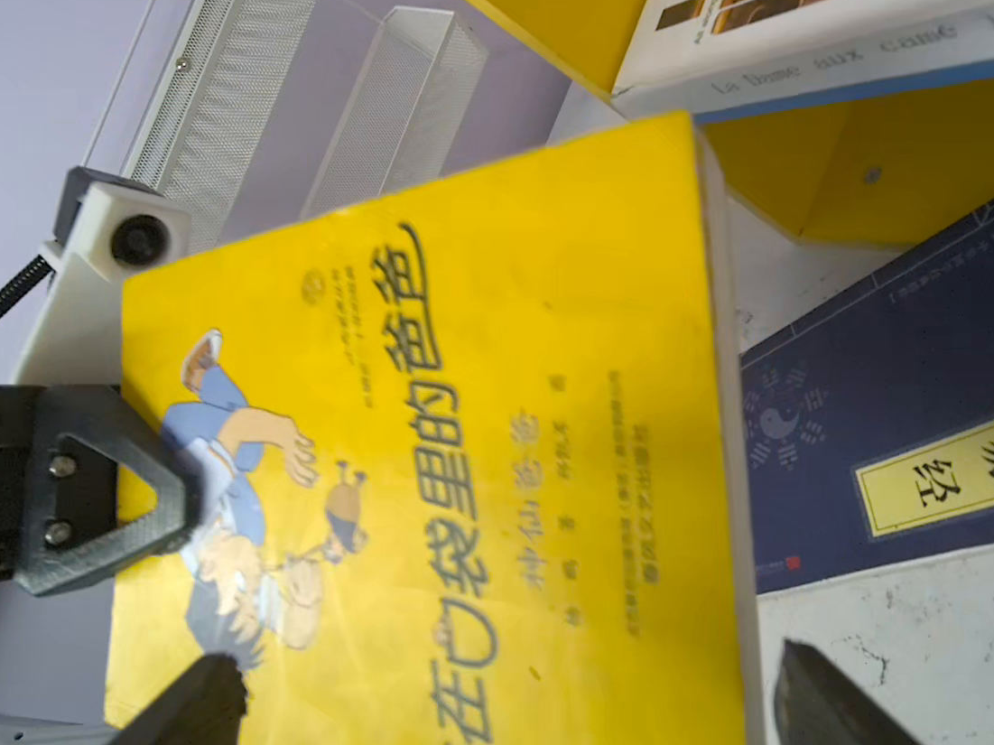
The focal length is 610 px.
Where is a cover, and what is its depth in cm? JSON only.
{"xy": [957, 413], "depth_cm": 25.9}
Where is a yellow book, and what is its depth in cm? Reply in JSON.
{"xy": [433, 379], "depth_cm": 13.9}
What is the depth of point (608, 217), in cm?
11.6
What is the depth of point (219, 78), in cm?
52.0
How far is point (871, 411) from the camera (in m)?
0.292
